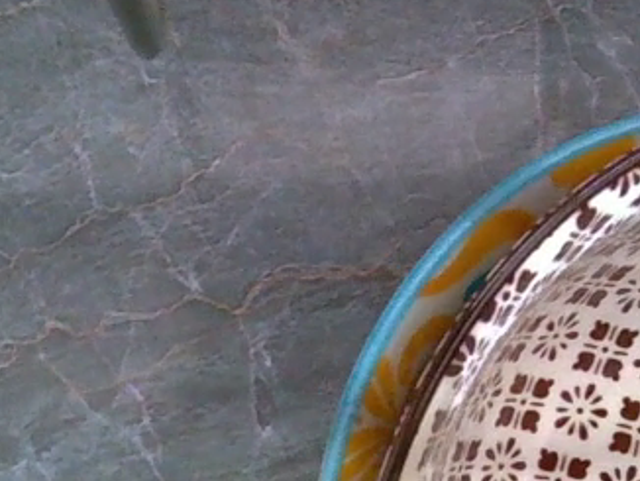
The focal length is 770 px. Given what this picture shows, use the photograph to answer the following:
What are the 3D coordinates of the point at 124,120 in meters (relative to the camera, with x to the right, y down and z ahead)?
(-0.035, -0.021, 0.146)

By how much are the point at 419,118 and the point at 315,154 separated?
2.1 cm

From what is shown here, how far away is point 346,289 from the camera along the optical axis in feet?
0.484

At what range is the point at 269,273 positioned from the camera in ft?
0.481

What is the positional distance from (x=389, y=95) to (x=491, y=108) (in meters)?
0.020

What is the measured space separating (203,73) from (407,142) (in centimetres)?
4.0

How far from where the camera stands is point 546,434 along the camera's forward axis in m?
0.124

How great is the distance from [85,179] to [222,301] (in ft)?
0.108

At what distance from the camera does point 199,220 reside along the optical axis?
0.479 ft

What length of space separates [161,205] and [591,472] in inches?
3.56

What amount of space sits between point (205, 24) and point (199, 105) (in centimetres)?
1.5

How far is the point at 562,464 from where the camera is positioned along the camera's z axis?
12.6cm

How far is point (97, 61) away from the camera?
5.76 inches

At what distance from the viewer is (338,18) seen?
151 millimetres

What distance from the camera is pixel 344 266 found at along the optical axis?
0.485 ft

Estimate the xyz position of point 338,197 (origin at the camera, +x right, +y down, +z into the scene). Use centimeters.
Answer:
(0.4, -0.8, 14.9)

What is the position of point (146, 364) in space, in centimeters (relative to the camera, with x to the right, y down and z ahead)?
(-3.2, 2.3, 14.4)

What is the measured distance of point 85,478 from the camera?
0.464 feet

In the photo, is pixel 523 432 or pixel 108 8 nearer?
pixel 523 432

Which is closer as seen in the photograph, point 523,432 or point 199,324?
point 523,432
